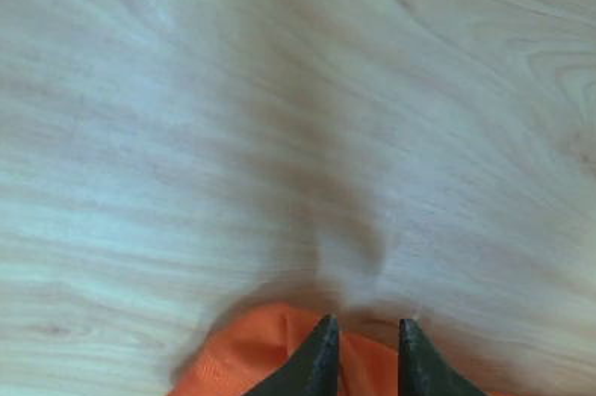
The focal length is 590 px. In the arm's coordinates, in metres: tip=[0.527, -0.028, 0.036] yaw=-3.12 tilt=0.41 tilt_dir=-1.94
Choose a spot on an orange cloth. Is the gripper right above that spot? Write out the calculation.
Orange cloth: pixel (369, 368)
Going straight down, the gripper lands at: (357, 291)
Gap right in the picture: about 0.002 m
Gap up in the picture: about -0.013 m
Picture right, in the arm's axes = (cos(yaw), sin(yaw)) = (cos(-3.12), sin(-3.12)) = (-1.000, -0.022)
Picture up, in the arm's axes = (-sin(yaw), cos(yaw)) = (0.022, -1.000)
Move = gap right * picture right + gap up * picture up = 0.002 * (-1.000, -0.022) + (-0.013) * (0.022, -1.000) = (-0.002, 0.013) m
New position = tip + move = (0.527, -0.028) + (-0.002, 0.013) = (0.525, -0.015) m
Length of the move = sqrt((-0.002)^2 + 0.013^2) = 0.013 m
Lined up (within 0.02 m)? 0.013 < 0.02, so yes
